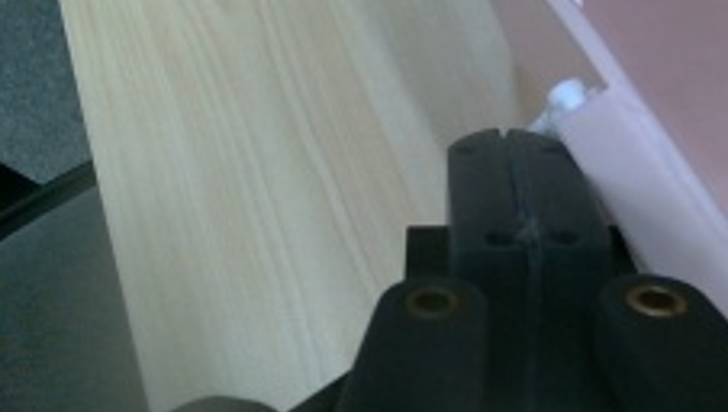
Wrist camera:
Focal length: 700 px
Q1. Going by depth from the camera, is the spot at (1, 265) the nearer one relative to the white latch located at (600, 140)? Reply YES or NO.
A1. NO.

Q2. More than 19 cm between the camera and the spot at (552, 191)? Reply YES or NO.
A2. NO.

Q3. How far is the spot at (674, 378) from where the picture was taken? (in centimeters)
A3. 5.9 cm.

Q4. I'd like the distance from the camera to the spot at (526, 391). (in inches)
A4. 3.2 in.

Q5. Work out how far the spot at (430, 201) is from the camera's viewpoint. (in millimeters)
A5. 227 mm.

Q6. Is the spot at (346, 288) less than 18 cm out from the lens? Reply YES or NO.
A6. NO.

